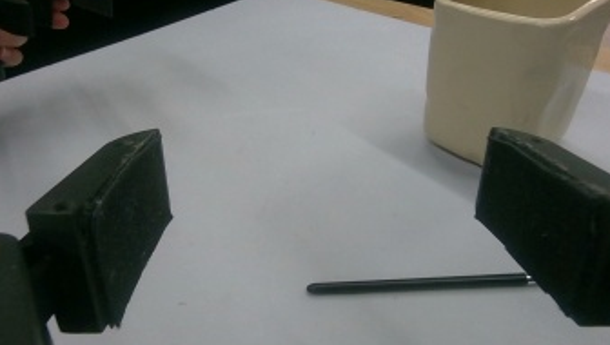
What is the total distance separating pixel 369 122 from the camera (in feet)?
1.104

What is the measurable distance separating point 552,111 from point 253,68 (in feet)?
1.005

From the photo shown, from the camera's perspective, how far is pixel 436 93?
0.878ft

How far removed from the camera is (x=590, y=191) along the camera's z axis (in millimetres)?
72

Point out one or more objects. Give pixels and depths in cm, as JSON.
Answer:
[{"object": "pen", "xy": [420, 287], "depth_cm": 21.1}, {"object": "cup", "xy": [516, 62], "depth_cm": 21.5}]

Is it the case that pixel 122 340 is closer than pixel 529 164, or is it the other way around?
pixel 529 164

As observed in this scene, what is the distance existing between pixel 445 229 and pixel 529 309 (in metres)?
0.060

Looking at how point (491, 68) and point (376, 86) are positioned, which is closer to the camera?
point (491, 68)

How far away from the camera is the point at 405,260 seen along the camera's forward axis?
227 mm

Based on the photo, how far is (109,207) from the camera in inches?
2.80

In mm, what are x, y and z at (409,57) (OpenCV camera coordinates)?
(112, -124, 424)

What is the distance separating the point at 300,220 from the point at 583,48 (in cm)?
19.2

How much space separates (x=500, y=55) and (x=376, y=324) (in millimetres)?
160

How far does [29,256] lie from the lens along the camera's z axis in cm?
6.7

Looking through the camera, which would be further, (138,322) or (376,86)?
(376,86)

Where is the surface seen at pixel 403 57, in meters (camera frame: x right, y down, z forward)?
(0.107, -0.125, 0.425)

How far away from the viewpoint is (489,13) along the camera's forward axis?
0.214 m

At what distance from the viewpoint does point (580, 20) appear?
20.1 centimetres
